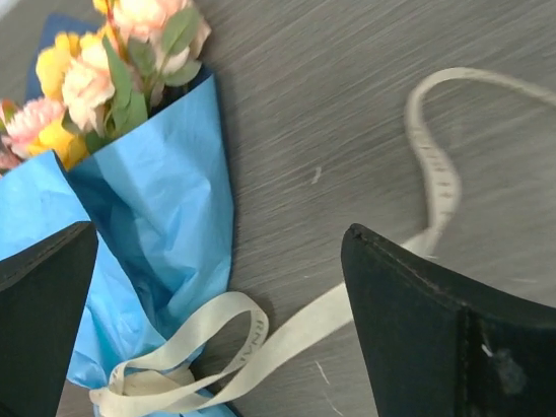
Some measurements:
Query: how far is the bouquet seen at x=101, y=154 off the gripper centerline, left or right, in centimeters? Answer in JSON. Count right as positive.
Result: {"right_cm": -7.7}
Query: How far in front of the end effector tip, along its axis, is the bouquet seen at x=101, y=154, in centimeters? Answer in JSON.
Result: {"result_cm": 11.7}
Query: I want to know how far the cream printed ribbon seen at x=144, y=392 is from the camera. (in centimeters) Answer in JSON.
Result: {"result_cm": 30.7}
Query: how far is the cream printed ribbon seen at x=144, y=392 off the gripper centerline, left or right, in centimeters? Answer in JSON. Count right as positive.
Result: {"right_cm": -5.3}
